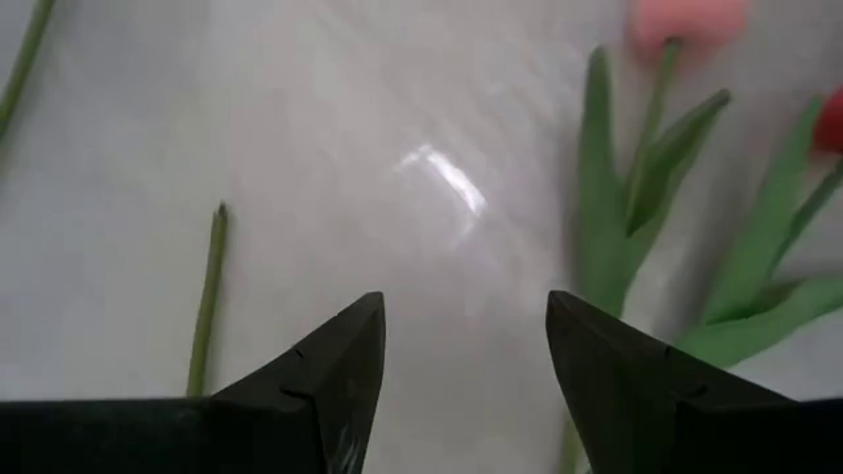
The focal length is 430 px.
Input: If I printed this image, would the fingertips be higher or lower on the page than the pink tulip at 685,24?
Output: lower
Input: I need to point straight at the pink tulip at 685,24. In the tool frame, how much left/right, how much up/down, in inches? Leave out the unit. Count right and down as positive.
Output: 2.9, -2.9
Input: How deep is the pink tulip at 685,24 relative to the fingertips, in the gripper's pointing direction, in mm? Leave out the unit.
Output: 58
